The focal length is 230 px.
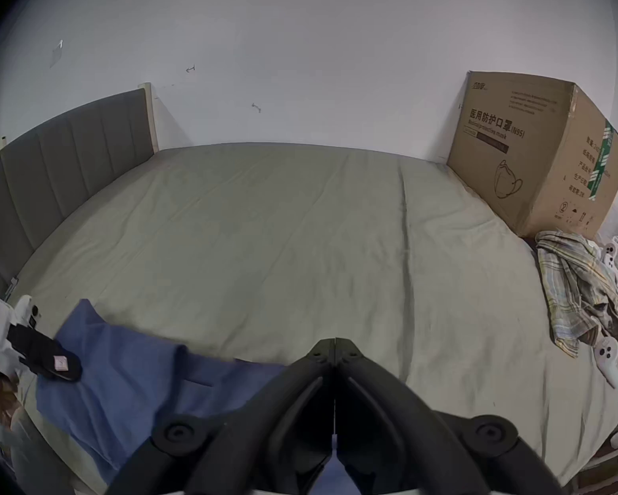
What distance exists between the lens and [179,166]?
2.388 ft

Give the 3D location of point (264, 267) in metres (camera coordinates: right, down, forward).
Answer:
(-0.069, 0.031, 0.345)

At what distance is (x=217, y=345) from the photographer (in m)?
0.243

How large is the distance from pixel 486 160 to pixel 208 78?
3.978 feet

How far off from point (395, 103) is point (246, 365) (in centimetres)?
104.3

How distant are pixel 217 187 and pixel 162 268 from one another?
12.17 inches

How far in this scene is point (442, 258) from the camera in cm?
37.3

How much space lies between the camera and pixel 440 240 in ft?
1.364

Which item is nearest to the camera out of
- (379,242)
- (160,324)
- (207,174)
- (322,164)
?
(160,324)

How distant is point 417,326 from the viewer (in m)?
0.265

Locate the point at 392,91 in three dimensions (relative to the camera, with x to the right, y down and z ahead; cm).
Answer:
(33.7, -67.1, 76.5)

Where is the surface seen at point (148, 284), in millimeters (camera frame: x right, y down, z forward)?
(-261, 58, 305)

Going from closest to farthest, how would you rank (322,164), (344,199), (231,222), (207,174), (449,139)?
1. (231,222)
2. (344,199)
3. (207,174)
4. (322,164)
5. (449,139)

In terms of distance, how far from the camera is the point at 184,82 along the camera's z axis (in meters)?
0.776

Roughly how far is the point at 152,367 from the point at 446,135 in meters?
1.241

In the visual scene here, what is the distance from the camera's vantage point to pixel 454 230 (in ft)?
1.478

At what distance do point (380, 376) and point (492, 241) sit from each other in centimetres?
55.8

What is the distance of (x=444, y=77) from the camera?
67.6 centimetres

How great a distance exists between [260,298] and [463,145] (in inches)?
40.04

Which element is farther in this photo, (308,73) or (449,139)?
(449,139)

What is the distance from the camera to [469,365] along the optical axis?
213 mm

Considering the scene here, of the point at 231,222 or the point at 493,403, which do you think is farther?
the point at 231,222

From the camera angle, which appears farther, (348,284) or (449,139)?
(449,139)
